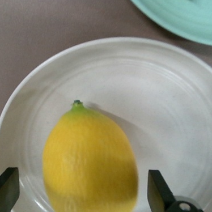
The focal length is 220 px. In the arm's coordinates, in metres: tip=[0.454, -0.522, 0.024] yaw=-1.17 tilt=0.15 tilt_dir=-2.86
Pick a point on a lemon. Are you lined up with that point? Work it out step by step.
Lemon: at (91, 168)
Where the gripper would land: (83, 180)
Offset right in the image: about 0.007 m
Offset up in the image: about 0.024 m
Image right, in the arm's axes = (cos(yaw), sin(yaw)) = (cos(-1.17), sin(-1.17)) = (0.390, -0.921)
Image up, in the arm's axes = (-sin(yaw), cos(yaw)) = (0.921, 0.390)
Move = offset right * image right + offset up * image up = 0.007 * (0.390, -0.921) + 0.024 * (0.921, 0.390) = (0.025, 0.003) m
Target = tip + move = (0.454, -0.522) + (0.025, 0.003) = (0.479, -0.519) m
Distance to move = sqrt(0.025^2 + 0.003^2) = 0.025 m
Lined up (within 0.02 m)? 0.025 >= 0.02, so no
